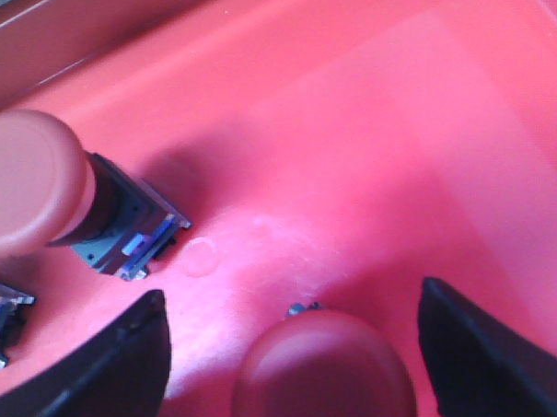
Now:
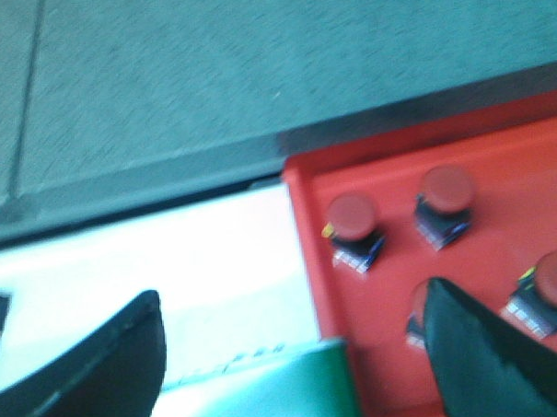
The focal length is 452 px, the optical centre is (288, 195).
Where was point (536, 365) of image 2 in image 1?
on the gripper
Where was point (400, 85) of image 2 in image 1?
out of view
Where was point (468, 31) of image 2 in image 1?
out of view
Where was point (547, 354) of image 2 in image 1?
on the gripper
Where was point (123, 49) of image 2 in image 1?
out of view
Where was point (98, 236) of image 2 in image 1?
out of view
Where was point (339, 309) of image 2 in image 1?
out of view
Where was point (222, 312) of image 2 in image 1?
out of view
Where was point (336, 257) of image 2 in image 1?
out of view
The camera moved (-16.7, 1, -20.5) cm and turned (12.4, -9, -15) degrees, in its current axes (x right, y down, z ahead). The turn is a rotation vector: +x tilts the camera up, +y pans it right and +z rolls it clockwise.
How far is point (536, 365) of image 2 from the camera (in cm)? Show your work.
Match in image 1: it moves with the camera, so can't triangulate
Estimated depth ≈ 7.4 cm
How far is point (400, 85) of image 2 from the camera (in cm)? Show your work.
Match in image 1: out of view, so can't triangulate
Estimated depth ≈ 35.4 cm
